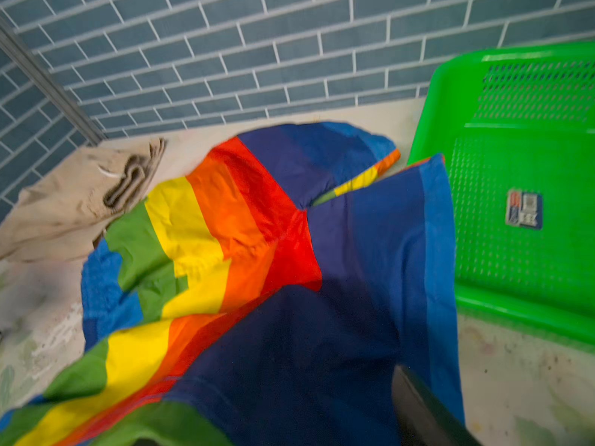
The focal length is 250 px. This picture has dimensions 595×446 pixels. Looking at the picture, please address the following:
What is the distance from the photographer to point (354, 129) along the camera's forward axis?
41.4cm

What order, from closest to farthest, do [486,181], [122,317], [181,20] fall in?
[122,317], [486,181], [181,20]

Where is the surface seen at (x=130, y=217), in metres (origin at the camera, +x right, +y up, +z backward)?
(-0.234, 0.006, -0.356)

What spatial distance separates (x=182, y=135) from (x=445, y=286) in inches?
26.36

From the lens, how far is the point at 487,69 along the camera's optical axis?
0.374 m

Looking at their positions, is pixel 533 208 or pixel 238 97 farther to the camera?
pixel 238 97

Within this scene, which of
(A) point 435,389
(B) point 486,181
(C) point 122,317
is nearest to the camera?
(A) point 435,389

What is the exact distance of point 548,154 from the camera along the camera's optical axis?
349mm

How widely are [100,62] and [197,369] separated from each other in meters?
0.792

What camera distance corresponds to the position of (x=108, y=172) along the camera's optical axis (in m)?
0.531

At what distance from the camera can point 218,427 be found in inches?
3.94

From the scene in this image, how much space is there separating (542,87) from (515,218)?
0.650ft

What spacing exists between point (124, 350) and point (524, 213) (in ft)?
1.486

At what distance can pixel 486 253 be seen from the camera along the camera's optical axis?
28.8 cm

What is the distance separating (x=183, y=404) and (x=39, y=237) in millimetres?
663

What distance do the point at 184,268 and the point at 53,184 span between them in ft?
1.662

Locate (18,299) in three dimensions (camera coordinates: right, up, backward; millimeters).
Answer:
(-484, -123, -436)

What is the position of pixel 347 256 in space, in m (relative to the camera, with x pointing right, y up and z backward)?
(0.047, -0.030, -0.238)

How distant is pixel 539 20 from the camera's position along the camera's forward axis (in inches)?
16.72

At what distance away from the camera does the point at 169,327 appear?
237 millimetres

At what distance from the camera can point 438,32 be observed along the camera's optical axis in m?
0.459

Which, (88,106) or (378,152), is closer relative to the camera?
(378,152)

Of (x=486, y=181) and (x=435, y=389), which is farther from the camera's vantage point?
(x=486, y=181)
